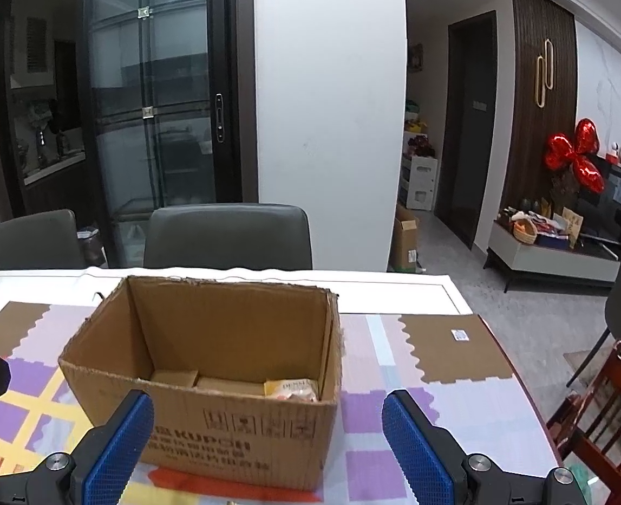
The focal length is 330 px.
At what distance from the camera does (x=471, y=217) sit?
2.818m

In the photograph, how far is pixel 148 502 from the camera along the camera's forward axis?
0.232 meters

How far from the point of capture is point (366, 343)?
1.605 feet

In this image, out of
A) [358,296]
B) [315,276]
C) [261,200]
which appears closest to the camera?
[358,296]

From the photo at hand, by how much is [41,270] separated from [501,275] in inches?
109.91

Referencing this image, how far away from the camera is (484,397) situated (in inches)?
15.28

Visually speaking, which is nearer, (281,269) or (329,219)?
(281,269)

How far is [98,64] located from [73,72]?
7.397 feet

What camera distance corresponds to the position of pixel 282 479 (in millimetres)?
256

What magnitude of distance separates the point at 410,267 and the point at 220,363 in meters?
1.349

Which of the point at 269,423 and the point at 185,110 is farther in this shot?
the point at 185,110

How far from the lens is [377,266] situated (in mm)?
1568

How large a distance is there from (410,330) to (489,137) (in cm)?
261.1

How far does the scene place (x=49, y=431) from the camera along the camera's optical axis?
0.907ft

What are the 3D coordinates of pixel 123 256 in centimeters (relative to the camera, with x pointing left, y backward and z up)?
(102.1, -162.9, 0.3)

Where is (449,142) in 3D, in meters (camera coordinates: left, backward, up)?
(-1.464, -3.168, 1.181)

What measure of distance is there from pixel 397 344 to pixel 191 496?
0.361 meters

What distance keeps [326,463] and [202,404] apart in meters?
0.179

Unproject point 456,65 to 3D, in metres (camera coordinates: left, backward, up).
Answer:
(-1.525, -2.786, 1.936)

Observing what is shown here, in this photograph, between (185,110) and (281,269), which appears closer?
(281,269)

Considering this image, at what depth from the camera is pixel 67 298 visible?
550mm

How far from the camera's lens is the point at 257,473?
9.93 inches

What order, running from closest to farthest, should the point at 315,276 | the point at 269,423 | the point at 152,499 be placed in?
the point at 269,423 < the point at 152,499 < the point at 315,276
